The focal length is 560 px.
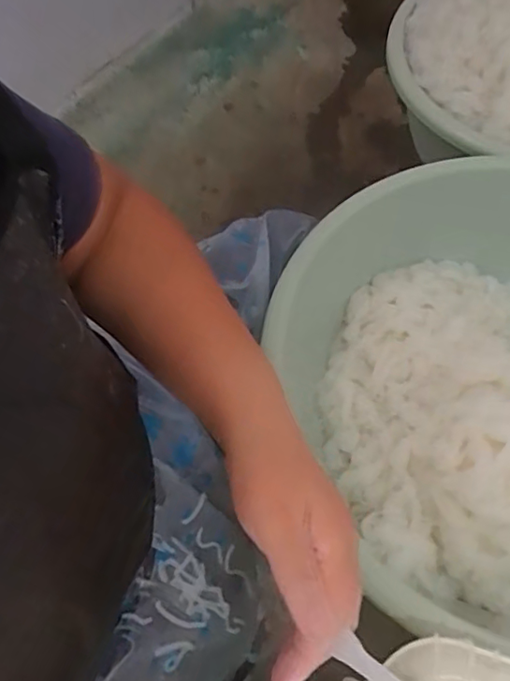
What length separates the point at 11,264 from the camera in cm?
25.1

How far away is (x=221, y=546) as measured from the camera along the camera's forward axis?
46.7 centimetres

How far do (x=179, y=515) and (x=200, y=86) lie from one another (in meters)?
1.190

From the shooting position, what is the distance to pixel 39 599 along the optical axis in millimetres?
235

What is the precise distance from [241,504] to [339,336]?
377 millimetres

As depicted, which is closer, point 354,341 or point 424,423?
point 424,423

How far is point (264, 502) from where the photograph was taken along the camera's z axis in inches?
11.92

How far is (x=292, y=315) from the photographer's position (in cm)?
57.6

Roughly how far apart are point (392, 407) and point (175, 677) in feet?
1.025

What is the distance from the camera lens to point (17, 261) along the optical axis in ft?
0.833

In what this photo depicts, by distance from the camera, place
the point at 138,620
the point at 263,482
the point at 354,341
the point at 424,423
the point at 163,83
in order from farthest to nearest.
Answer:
1. the point at 163,83
2. the point at 354,341
3. the point at 424,423
4. the point at 138,620
5. the point at 263,482

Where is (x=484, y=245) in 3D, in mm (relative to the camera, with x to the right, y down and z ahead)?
(268, -111, 640)

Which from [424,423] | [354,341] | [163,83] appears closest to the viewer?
[424,423]

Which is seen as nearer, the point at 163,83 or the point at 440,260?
the point at 440,260

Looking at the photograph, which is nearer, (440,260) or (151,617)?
(151,617)

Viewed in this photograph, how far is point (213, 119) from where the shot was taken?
1.294 meters

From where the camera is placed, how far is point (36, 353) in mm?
249

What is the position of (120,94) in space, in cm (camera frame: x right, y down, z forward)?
(-32.7, -59.9, 134.3)

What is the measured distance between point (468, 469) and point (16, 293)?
16.18 inches

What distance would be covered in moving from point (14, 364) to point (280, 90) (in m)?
1.247

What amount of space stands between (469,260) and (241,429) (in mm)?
463

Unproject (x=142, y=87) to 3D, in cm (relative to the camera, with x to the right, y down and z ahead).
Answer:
(-28.2, -63.6, 138.7)

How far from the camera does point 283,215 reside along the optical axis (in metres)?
0.585
